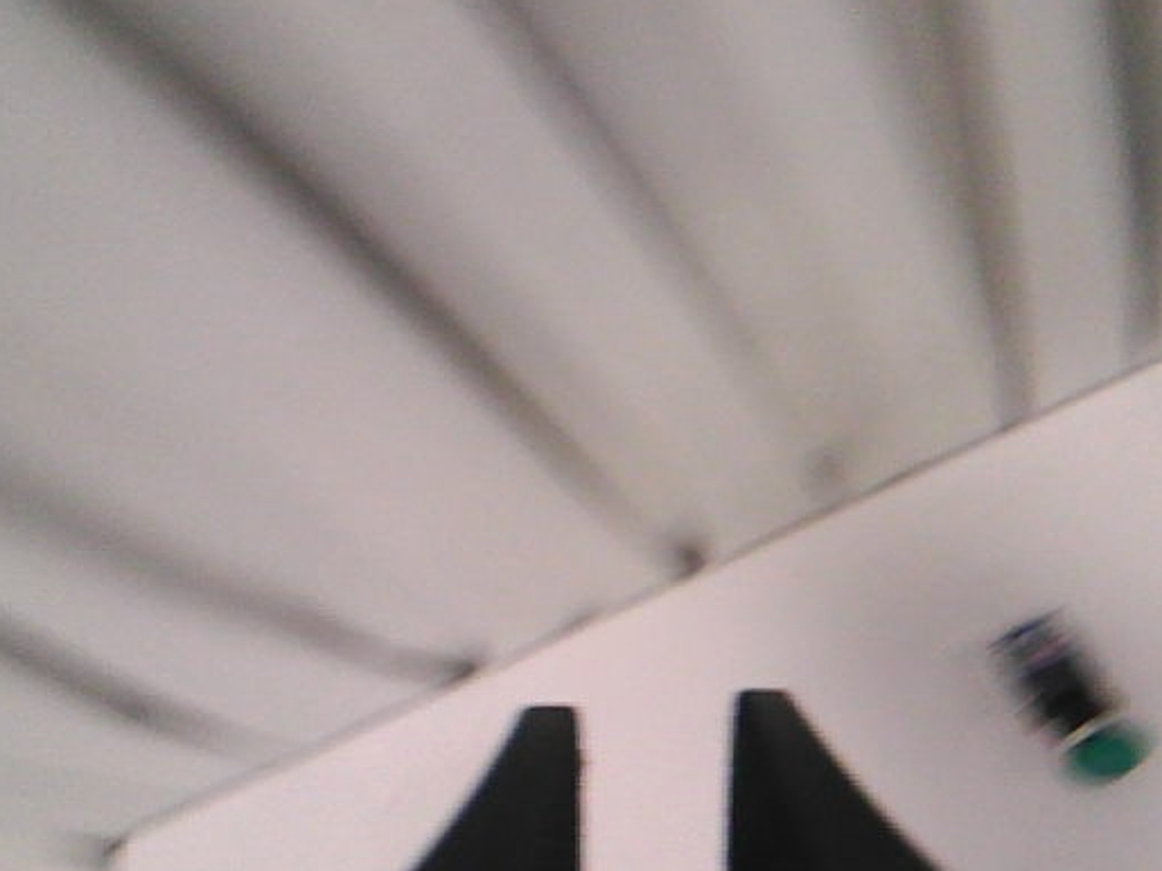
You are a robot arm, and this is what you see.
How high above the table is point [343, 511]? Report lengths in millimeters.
211 mm.
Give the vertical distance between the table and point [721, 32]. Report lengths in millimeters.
339 mm.
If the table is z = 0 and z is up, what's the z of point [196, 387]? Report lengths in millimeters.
316 mm.
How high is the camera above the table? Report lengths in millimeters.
560 mm.
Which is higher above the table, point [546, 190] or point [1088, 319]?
Point [546, 190].
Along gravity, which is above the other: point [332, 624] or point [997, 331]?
Point [332, 624].
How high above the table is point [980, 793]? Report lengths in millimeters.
0 mm.
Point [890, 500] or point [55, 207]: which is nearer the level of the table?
Point [890, 500].
